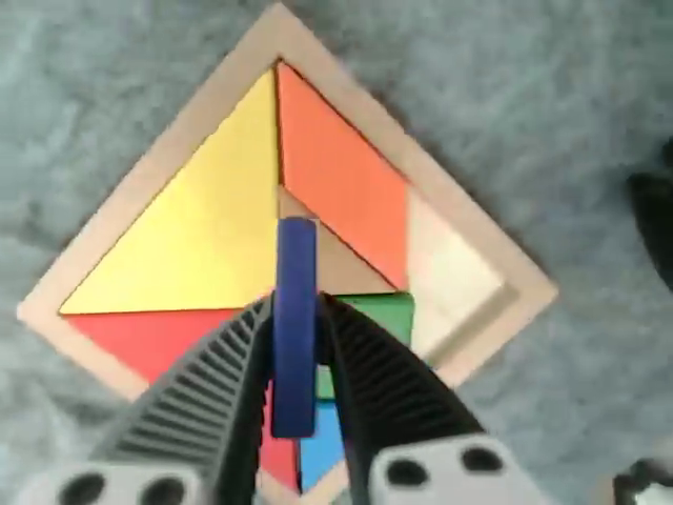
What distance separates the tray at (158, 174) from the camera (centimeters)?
13.4 cm
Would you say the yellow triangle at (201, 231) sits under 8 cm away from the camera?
nope
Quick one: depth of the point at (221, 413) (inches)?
3.3 in
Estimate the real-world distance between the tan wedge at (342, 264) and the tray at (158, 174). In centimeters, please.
5.8 cm
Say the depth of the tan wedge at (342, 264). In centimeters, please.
14.2 cm
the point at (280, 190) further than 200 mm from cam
nope
